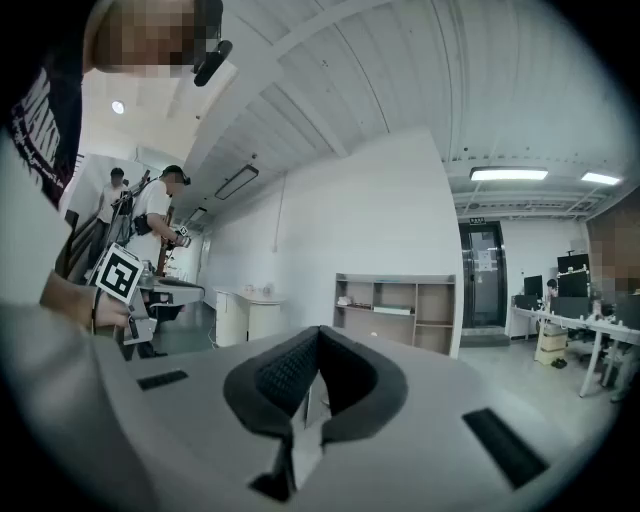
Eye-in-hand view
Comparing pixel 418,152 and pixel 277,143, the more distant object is pixel 277,143.
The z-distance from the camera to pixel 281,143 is 1.6 m.
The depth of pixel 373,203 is 1.3 m.
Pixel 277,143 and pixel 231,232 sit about 2.0 m from each other.
